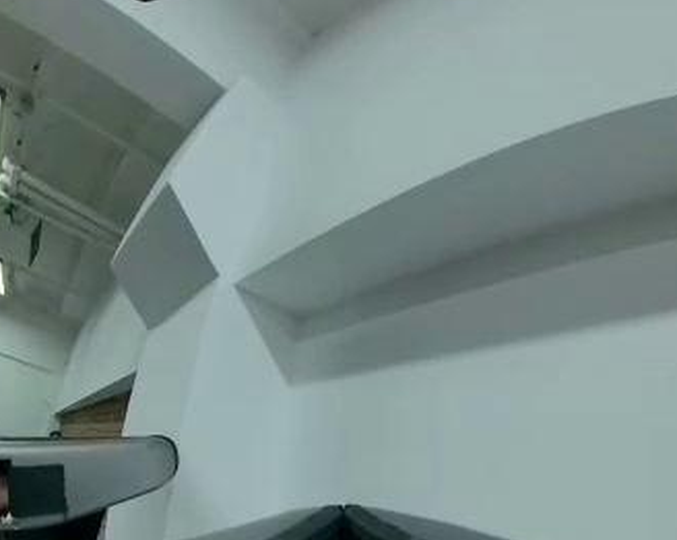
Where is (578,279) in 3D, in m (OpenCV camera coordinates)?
(0.286, -0.004, 0.323)

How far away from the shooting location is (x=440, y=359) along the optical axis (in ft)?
1.26

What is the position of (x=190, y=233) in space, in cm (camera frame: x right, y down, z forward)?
(-26.1, -7.3, 54.2)

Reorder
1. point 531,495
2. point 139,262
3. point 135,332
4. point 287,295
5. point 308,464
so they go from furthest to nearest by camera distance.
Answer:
point 135,332, point 139,262, point 287,295, point 308,464, point 531,495

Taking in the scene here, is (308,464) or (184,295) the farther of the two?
(184,295)

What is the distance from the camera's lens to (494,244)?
1.349ft

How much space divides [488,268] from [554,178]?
147 millimetres

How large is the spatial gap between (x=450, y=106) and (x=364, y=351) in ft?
1.22

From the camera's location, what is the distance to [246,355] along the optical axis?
505 millimetres

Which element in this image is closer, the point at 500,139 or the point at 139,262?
the point at 500,139

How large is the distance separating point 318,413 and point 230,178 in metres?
0.50

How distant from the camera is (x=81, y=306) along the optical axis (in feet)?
12.39

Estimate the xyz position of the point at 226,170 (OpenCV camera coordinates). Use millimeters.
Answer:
(-229, -213, 644)

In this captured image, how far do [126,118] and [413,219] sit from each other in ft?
7.64

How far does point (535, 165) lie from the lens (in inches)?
12.06

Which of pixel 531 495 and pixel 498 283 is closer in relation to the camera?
pixel 531 495

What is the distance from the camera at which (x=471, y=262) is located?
1.421 feet

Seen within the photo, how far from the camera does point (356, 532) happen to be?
0.07 metres

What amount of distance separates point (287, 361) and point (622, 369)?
0.51m

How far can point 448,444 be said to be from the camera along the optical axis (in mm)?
314

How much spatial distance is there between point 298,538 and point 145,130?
2.53 metres

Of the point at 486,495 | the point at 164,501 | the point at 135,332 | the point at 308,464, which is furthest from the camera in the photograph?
the point at 135,332

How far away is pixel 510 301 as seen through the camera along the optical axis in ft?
1.20
